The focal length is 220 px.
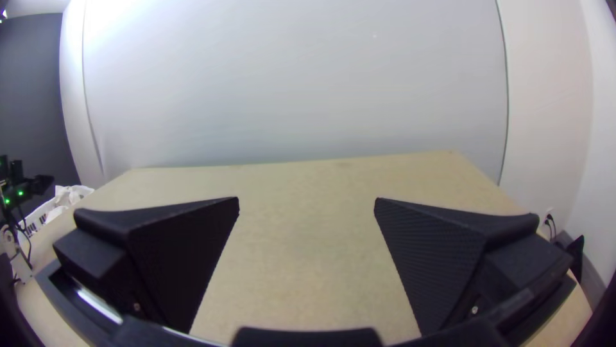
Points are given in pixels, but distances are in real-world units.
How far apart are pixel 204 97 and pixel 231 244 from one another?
0.50 metres

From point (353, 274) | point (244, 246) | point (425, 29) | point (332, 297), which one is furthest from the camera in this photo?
point (425, 29)

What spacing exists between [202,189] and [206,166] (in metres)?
0.18

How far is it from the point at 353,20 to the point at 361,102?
224 mm

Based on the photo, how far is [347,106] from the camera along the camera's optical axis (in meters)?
0.58

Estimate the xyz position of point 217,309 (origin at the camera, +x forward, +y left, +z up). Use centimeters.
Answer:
(17.8, 9.9, -17.8)

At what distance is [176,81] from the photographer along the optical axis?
624 mm

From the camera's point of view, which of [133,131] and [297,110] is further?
[133,131]

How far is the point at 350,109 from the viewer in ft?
1.90

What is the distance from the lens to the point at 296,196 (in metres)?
0.41

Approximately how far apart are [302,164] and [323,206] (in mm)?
217

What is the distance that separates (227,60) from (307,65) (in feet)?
0.78

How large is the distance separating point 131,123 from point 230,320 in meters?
0.89

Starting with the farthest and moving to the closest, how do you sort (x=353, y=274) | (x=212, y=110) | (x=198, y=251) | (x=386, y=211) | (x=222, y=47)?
(x=212, y=110), (x=222, y=47), (x=353, y=274), (x=386, y=211), (x=198, y=251)

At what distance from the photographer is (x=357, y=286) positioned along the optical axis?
0.20 m

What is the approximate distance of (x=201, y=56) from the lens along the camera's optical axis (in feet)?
1.93

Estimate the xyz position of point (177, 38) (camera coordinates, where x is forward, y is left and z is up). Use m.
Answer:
(0.577, 0.439, 0.365)

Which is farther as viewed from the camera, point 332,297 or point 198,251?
point 332,297

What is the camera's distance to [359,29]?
1.675ft

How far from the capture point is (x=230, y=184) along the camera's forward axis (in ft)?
1.65

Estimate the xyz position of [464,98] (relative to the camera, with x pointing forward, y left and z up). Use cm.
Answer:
(52.2, -46.0, 14.4)

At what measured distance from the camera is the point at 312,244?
0.917 feet

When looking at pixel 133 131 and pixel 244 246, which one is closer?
pixel 244 246
